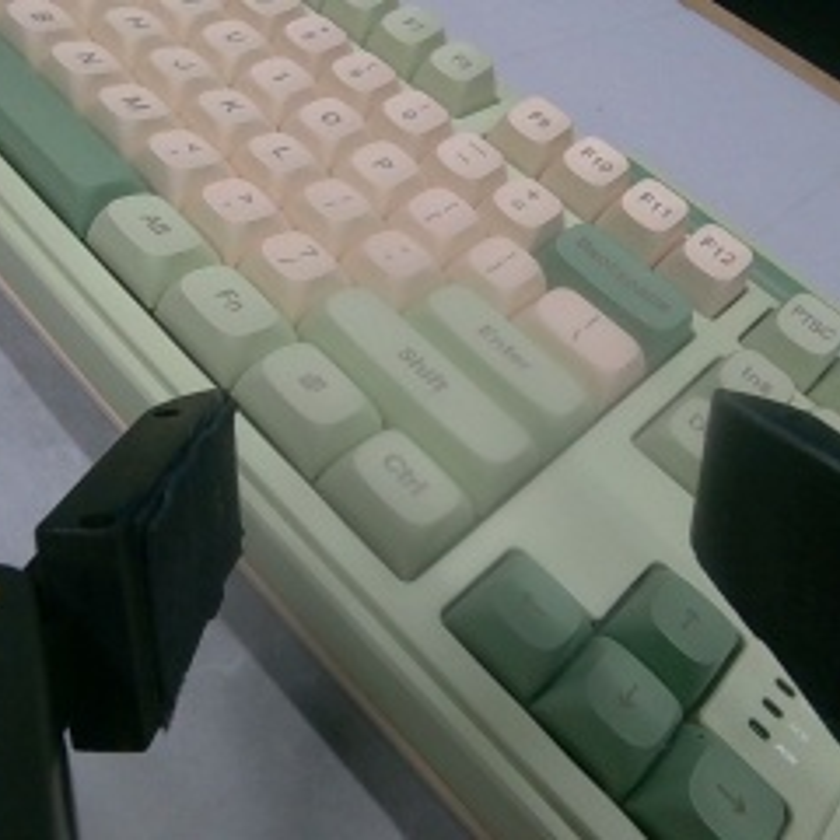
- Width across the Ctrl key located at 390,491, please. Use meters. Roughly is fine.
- 0.02 m.
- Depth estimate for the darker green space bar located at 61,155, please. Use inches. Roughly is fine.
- 6 in.
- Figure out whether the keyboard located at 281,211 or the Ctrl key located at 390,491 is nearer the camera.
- The Ctrl key.
